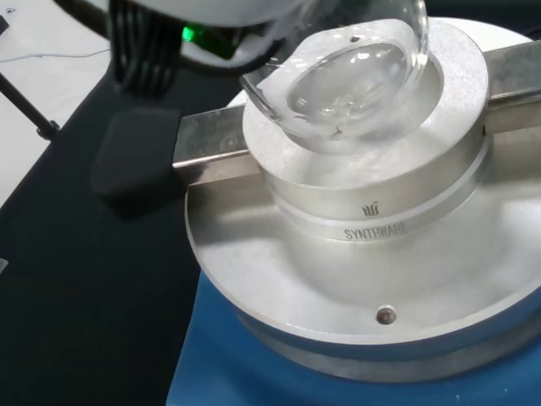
How far is the bulb located at column 352, row 78 from where the picture was taken?
A. 9.2 inches
B. 6.4 inches

B. 6.4 inches

i need the depth for the point at column 454, row 142
A. 6.8 inches
B. 3.3 inches

A. 6.8 inches

What depth would a depth sensor at the camera report for the heater located at column 334, row 396?
A. 8.0 inches
B. 2.3 inches
C. 4.2 inches

A. 8.0 inches

Which has the lower depth value, the point at column 263, row 203 or the point at column 135, row 374?
A. the point at column 263, row 203
B. the point at column 135, row 374

A. the point at column 263, row 203

